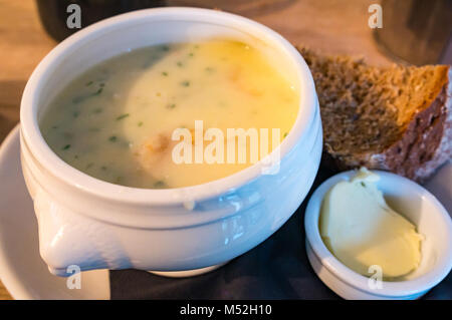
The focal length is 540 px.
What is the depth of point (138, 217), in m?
0.188
